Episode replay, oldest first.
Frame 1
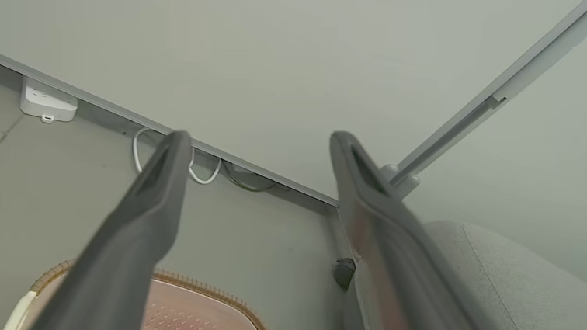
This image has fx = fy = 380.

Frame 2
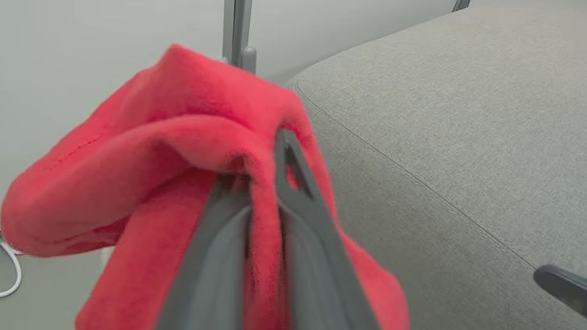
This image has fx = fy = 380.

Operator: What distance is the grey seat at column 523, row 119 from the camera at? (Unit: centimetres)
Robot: 48.8 cm
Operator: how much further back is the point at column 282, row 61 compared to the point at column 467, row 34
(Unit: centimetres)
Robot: 23.7 cm
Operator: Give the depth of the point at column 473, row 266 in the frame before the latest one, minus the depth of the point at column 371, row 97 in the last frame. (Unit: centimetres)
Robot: 8.2 cm
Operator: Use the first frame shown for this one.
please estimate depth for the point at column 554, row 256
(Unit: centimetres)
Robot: 125.0 cm
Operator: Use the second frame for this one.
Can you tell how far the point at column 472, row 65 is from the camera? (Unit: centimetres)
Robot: 58.3 cm
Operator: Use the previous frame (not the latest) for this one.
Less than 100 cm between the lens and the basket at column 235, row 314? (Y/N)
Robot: Y
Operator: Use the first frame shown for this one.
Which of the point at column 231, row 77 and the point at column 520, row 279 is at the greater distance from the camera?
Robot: the point at column 231, row 77
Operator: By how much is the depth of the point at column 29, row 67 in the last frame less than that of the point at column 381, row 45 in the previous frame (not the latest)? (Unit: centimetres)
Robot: 18.4 cm
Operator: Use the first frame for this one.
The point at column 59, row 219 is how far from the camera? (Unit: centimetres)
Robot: 58.0 cm
